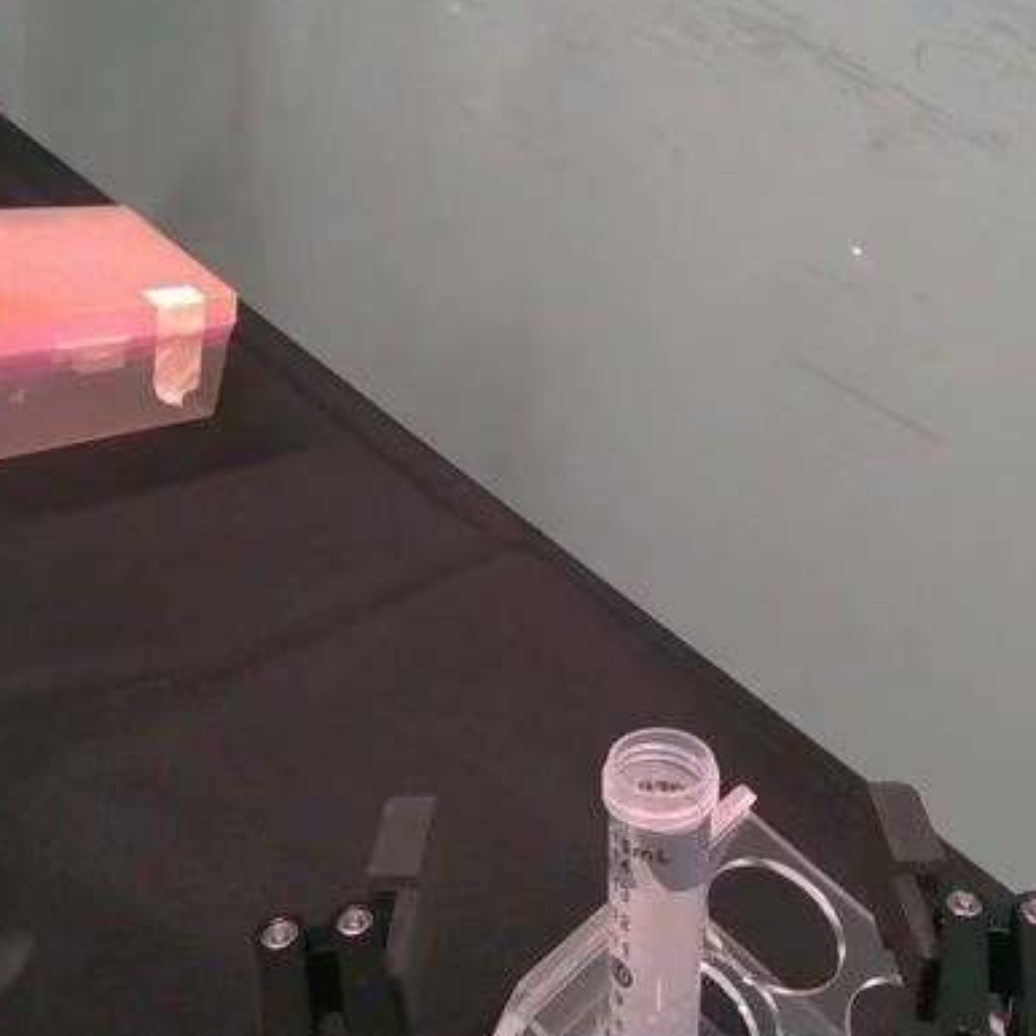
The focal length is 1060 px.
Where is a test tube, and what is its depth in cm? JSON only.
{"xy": [658, 774], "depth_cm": 16.9}
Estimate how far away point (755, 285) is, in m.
0.732
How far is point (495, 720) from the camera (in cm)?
33.2
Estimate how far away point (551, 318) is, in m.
0.843
